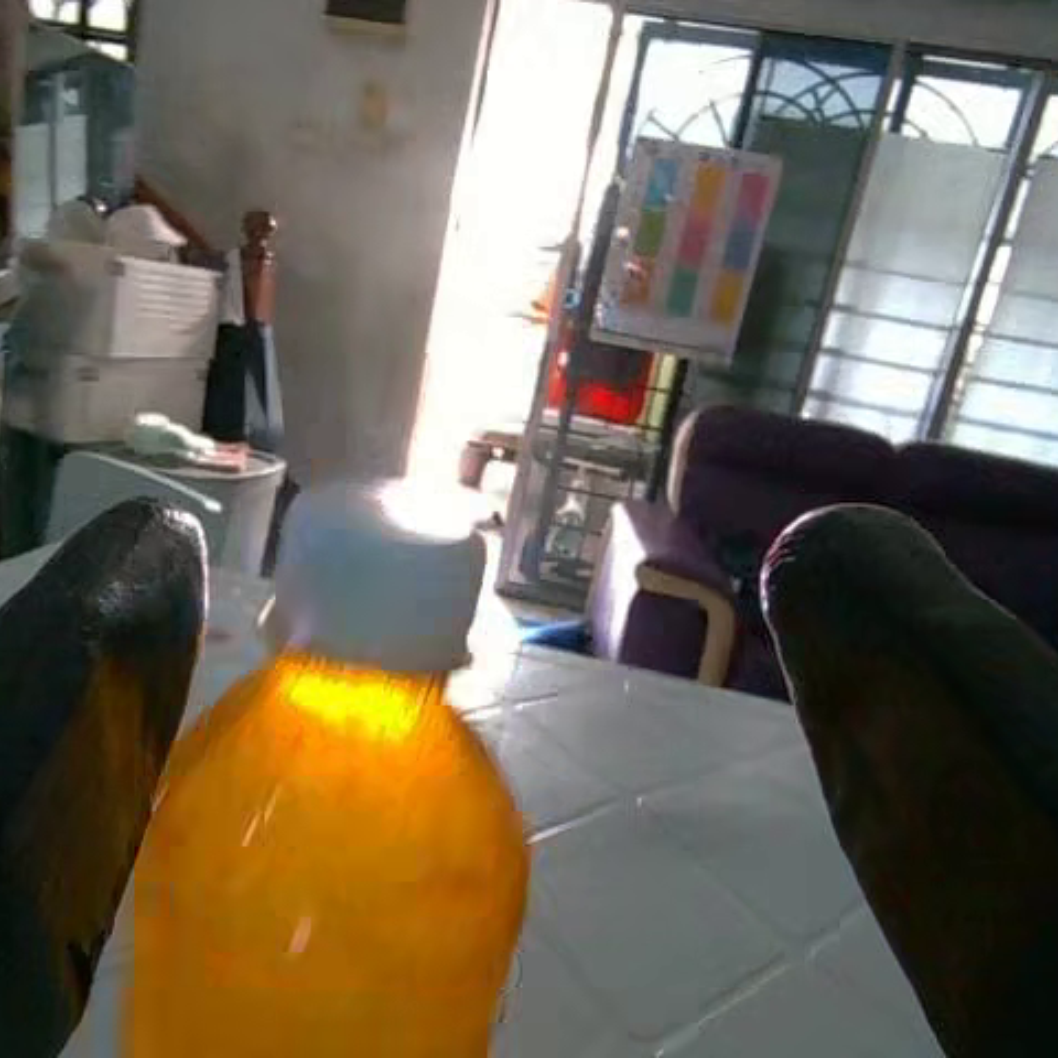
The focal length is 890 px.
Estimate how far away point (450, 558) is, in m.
0.098
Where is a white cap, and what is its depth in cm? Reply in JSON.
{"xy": [380, 571], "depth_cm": 9.6}
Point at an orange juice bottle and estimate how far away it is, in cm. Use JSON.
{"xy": [331, 880], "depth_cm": 9.4}
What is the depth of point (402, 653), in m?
0.100
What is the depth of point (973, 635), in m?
0.071
